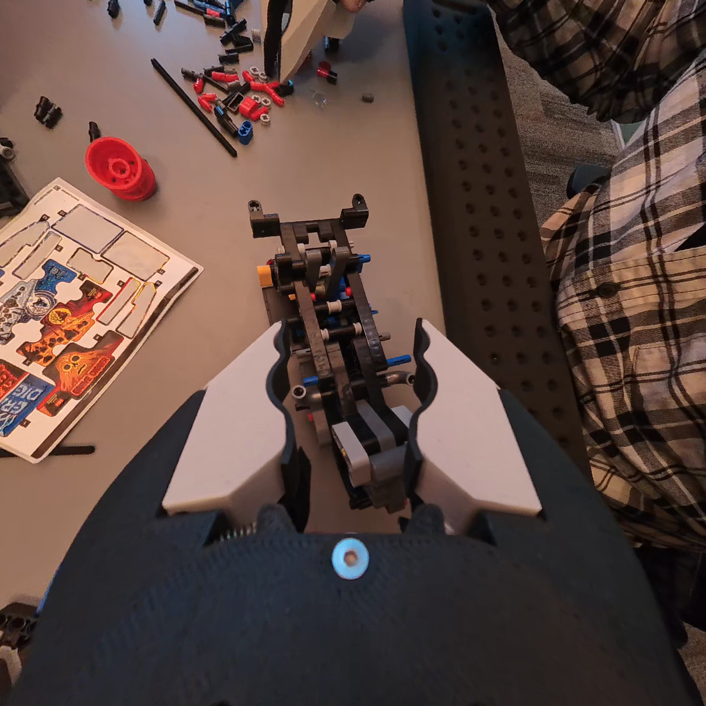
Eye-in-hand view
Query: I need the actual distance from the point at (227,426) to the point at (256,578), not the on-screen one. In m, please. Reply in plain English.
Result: The vector from the point at (227,426) to the point at (256,578) has a length of 0.040 metres.
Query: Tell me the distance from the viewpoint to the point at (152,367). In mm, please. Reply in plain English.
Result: Looking through the camera, the point at (152,367) is about 187 millimetres away.
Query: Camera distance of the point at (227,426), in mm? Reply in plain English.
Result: Along the camera's viewing axis, the point at (227,426) is 78 millimetres out.
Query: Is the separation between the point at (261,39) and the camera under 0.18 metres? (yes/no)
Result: No.
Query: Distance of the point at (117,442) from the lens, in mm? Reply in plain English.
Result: Looking through the camera, the point at (117,442) is about 174 millimetres away.
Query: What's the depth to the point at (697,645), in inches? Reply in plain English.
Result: In this image, the depth of the point at (697,645) is roughly 39.8 inches.
